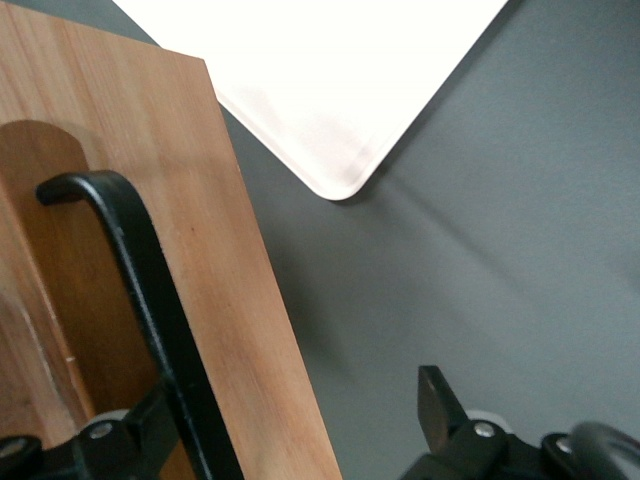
(1) camera to the black handle at <129, 251> distance pls
Solution: approx. 112 mm
(2) Could you work out the distance between the surface at <119, 15> and the black handle at <129, 251>?
Solution: approx. 438 mm
(3) How far is the surface at <465, 334> from me, looking through this camera?
Solution: approx. 346 mm
(4) In terms of distance from the camera, does the surface at <119, 15> exceed the surface at <88, 374>? True or false?
Solution: true
(5) Depth of the surface at <572, 366> from the viewer?
Solution: approx. 313 mm
(6) Find the distance between the surface at <2, 150> and the camera.
Solution: approx. 123 mm
(7) which one is more distant the surface at <483, 255> or the surface at <362, 409>
Solution: the surface at <362, 409>
